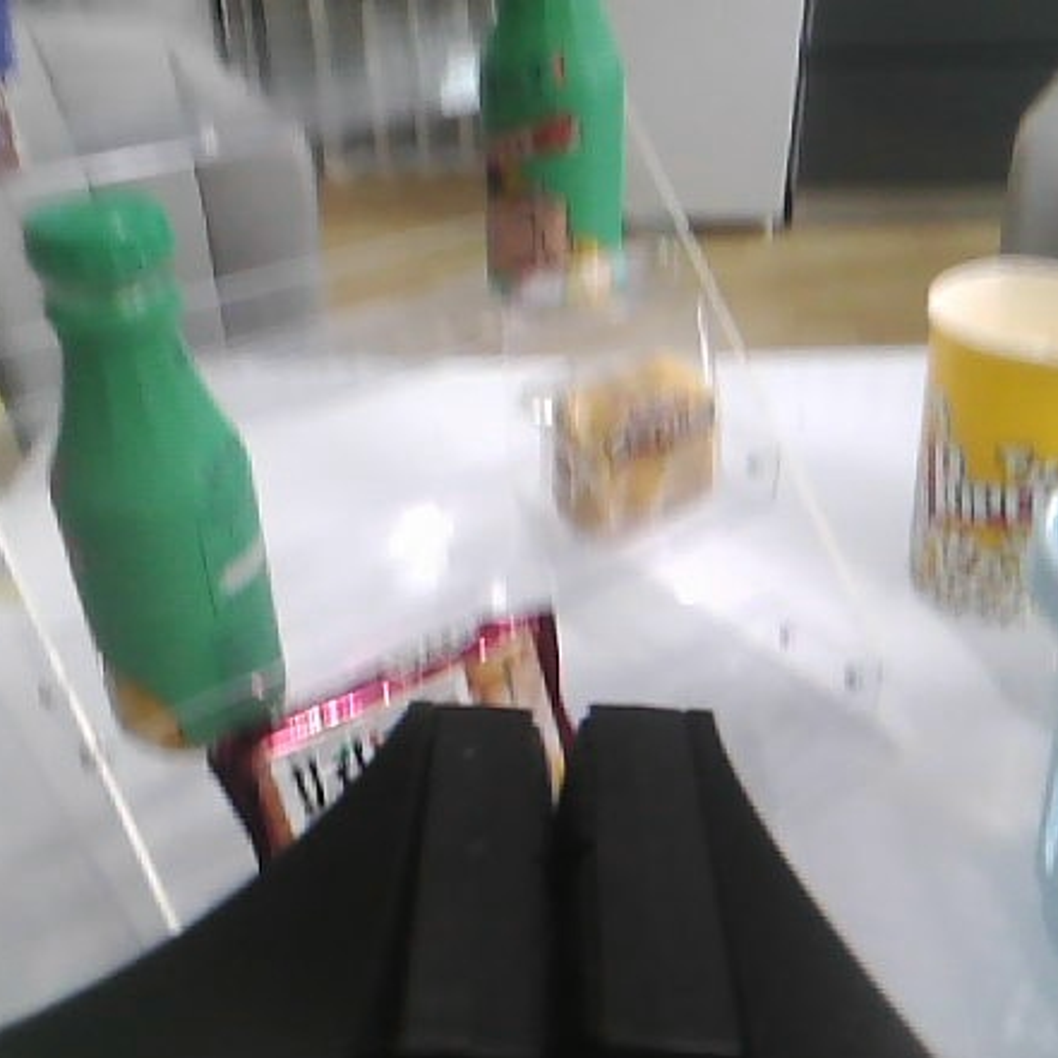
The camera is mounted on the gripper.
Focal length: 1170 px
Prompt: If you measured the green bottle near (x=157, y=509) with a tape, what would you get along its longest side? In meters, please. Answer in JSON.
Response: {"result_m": 0.192}

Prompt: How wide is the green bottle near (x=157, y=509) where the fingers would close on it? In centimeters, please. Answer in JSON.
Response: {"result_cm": 6.2}

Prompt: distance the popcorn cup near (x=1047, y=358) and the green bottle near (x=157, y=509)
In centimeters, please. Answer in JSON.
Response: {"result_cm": 40.4}

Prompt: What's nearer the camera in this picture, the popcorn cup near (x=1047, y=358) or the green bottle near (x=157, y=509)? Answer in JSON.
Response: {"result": "green bottle"}

